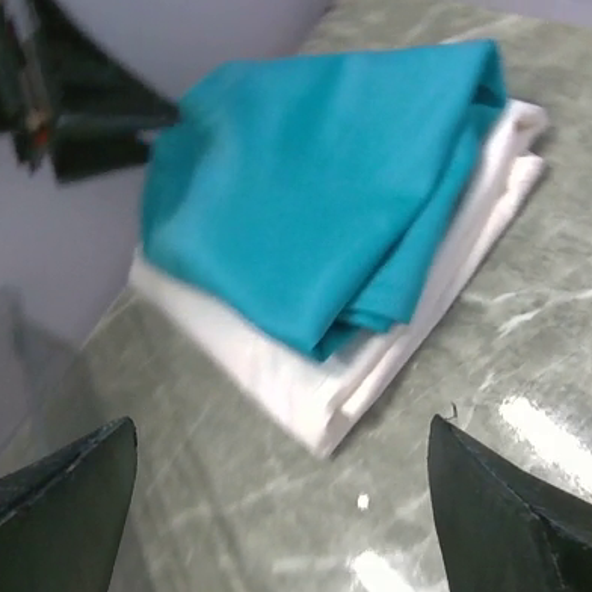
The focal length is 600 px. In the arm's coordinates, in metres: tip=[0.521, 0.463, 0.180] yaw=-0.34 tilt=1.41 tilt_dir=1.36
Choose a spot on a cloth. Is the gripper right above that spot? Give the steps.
Cloth: at (307, 180)
Going straight down, the gripper lands at: (508, 535)
Offset right in the picture ≈ -0.066 m
Offset up in the picture ≈ 0.205 m
Picture right, in the arm's axes = (cos(yaw), sin(yaw)) = (cos(-0.34), sin(-0.34)) = (0.943, -0.333)
Picture up, in the arm's axes = (-sin(yaw), cos(yaw)) = (0.333, 0.943)
Move = offset right × picture right + offset up × picture up = -0.066 × (0.943, -0.333) + 0.205 × (0.333, 0.943) = (0.006, 0.215) m
New position = tip + move = (0.521, 0.463) + (0.006, 0.215) = (0.527, 0.678) m
Length of the move = √(0.006² + 0.215²) = 0.215 m
Lined up (within 0.02 m)? 0.215 ≥ 0.02, so no
